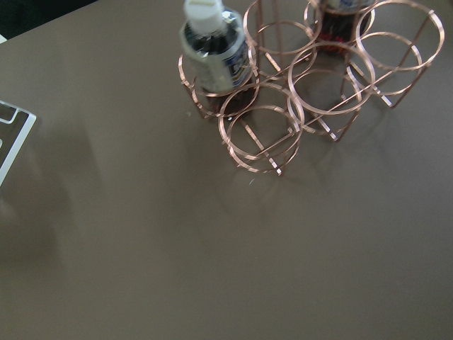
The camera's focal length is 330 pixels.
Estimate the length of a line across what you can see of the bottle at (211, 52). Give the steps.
True span ≈ 6.6 cm
Opposite edges: (188, 58), (246, 45)
Span in pixels = sqrt((246 - 188)^2 + (58 - 45)^2) = 59 px
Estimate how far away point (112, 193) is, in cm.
46.6
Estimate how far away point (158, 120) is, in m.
0.48
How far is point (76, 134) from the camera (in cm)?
49.7
